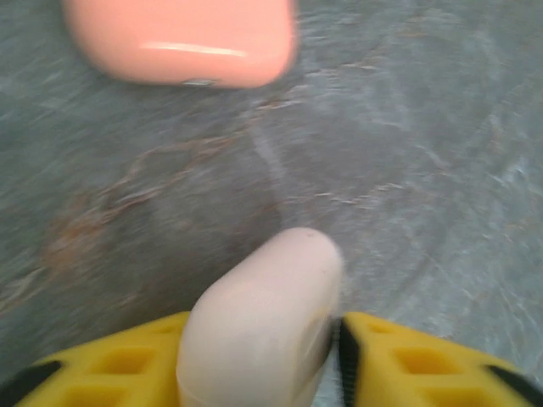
Query: Please tell me the depth of the point at column 452, row 198 as seen from the camera. (in centimetres) Answer in JSON.
Result: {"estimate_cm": 15.2}
Query: Where along the depth axis is the shut white charging case near column 263, row 322, counting from the camera, in centimetres? Answer in JSON.
Result: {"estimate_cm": 6.2}
Query: What's the spatial distance between the point at column 142, row 76 and the shut salmon-pink charging case near column 178, row 42, in centimetres? Answer in JSON.
Result: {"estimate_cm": 1.3}
